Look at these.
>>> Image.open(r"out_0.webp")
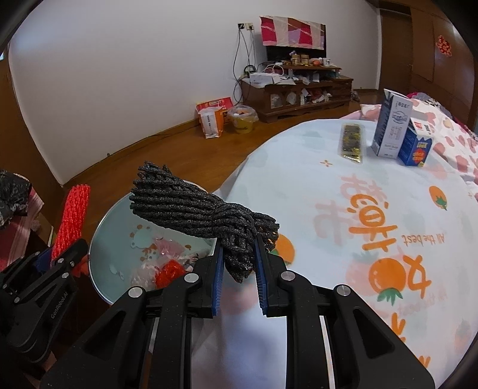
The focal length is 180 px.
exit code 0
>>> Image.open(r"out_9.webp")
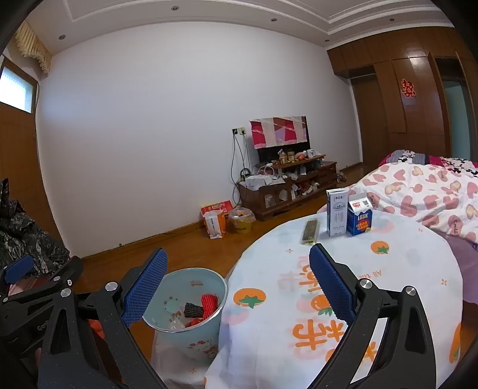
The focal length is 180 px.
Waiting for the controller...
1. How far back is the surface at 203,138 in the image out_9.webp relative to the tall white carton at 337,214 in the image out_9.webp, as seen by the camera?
1.60m
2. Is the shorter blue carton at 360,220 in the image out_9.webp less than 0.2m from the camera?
nope
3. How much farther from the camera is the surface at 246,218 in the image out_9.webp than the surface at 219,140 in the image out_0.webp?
0.25m
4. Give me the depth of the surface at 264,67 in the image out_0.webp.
1.64m
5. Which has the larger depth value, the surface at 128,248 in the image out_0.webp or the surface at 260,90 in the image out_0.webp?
the surface at 260,90 in the image out_0.webp
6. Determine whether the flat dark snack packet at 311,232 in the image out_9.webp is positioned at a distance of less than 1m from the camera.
yep
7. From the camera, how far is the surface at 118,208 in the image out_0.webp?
0.29m
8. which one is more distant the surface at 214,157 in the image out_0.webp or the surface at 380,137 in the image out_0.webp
the surface at 214,157 in the image out_0.webp
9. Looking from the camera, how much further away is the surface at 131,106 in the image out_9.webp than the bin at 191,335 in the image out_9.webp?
1.35m
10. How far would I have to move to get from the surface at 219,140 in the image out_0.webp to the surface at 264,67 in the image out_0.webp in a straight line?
1.02m
